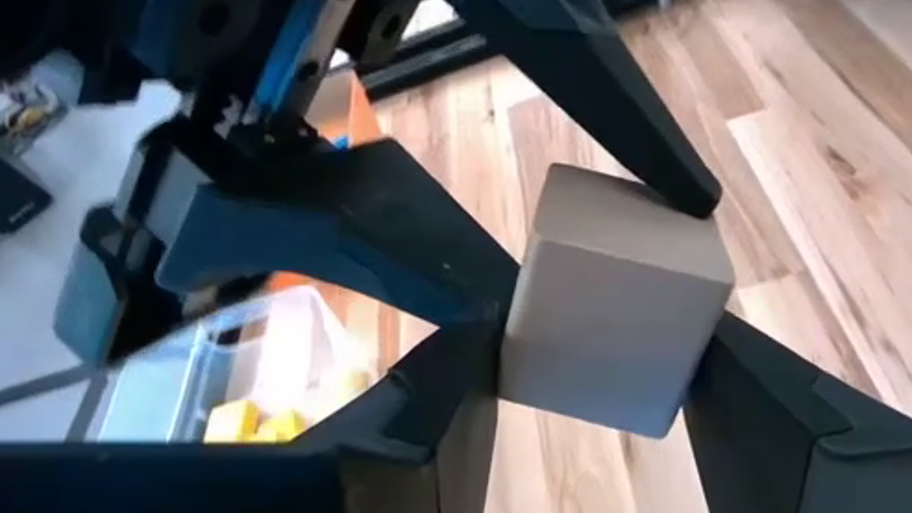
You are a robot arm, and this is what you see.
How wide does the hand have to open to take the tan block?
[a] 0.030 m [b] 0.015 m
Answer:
[a] 0.030 m
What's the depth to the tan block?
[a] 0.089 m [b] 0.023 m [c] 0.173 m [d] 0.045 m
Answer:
[a] 0.089 m
